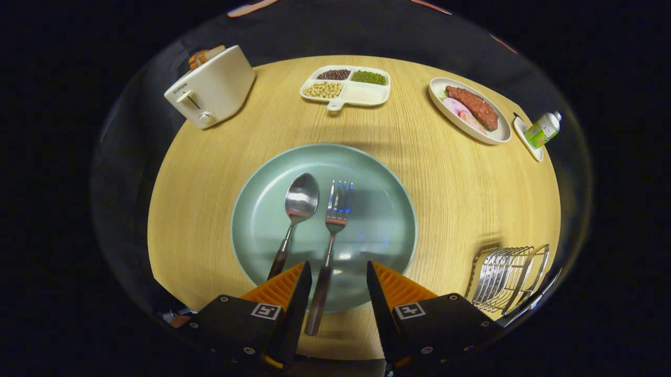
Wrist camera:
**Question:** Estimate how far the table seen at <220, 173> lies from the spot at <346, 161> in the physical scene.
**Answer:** 20.1 cm

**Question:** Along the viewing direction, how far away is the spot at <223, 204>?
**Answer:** 21.0 cm

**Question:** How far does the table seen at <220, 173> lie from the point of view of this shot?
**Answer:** 22.7 cm

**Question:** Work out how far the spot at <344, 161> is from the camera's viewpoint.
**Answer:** 20.0 cm

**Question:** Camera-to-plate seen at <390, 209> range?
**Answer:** 18.5 cm

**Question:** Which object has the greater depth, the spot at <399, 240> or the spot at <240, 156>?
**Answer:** the spot at <240, 156>

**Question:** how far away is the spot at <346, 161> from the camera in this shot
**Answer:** 19.9 cm

